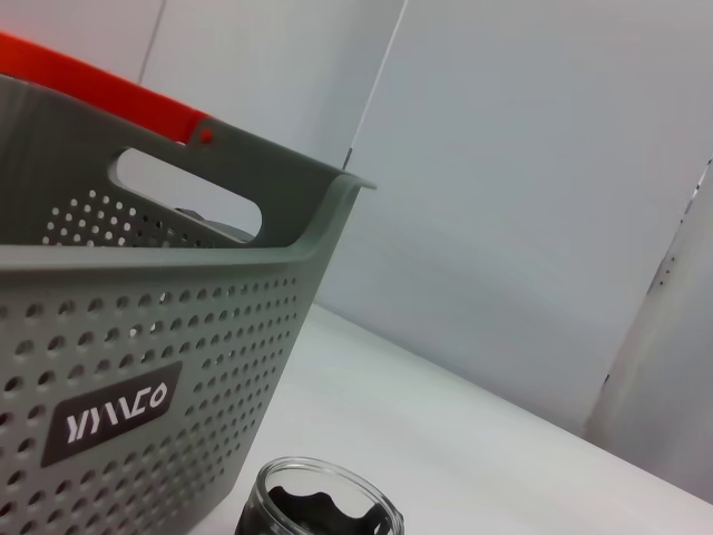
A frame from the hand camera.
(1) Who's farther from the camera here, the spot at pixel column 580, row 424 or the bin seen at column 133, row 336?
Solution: the spot at pixel column 580, row 424
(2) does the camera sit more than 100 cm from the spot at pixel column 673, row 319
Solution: nope
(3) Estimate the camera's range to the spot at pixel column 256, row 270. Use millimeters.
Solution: around 257 mm
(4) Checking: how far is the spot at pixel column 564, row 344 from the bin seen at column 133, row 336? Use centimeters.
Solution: around 67.9 cm
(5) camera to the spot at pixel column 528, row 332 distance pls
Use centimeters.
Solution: around 81.5 cm
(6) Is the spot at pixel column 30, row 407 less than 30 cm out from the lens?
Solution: yep
